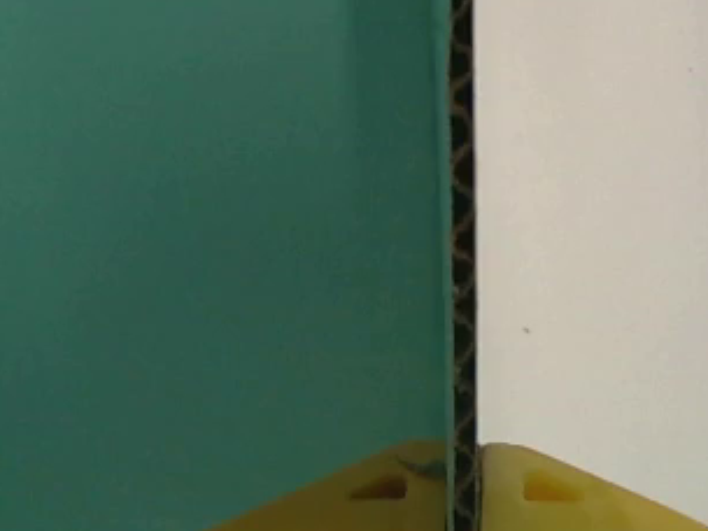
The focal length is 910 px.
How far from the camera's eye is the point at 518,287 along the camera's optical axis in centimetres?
31.3

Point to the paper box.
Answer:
[140, 64]

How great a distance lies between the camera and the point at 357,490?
8.4 cm

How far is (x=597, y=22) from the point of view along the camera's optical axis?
327 mm

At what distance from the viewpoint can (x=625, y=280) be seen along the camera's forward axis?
373 mm

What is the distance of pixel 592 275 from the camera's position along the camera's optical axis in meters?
0.35

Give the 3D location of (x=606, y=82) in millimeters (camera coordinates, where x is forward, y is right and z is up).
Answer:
(338, 97, 70)

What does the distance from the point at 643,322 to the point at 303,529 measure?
1.120 ft

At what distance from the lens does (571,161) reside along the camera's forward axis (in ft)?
1.08

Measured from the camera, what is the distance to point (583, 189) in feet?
1.11

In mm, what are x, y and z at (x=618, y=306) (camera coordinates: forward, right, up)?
(373, 110, -17)

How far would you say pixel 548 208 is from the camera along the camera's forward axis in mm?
320
